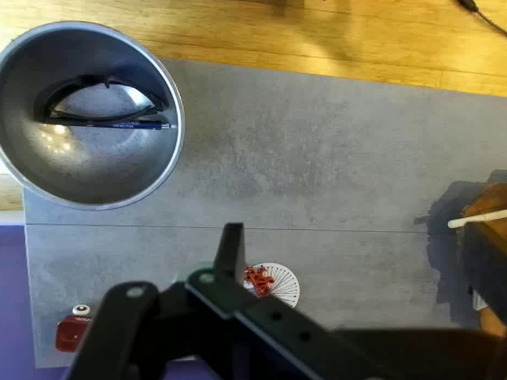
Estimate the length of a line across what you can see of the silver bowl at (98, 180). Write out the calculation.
True span ≈ 19.4 cm
Edge pixels: (83, 22), (83, 206)
Apparent span = 206 − 22 = 184 px
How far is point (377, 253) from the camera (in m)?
0.64
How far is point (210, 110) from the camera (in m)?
0.52
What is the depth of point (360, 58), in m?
1.31
